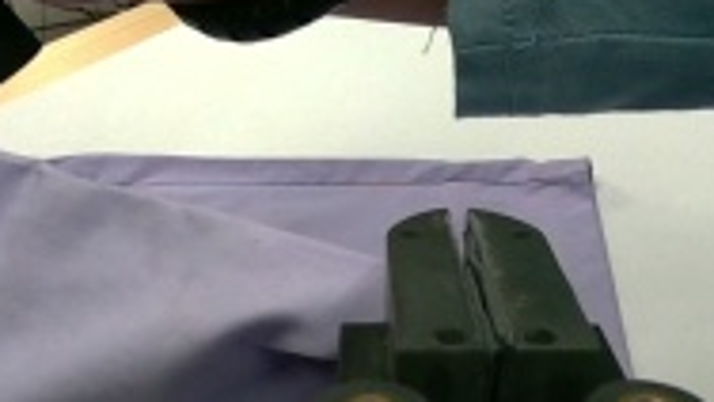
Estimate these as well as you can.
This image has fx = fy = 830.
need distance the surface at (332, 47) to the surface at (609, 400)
around 21.1 in
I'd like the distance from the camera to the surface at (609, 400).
around 2.9 in
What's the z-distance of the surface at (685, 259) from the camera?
around 15.3 in
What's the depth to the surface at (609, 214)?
around 16.6 in
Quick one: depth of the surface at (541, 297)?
around 3.5 in
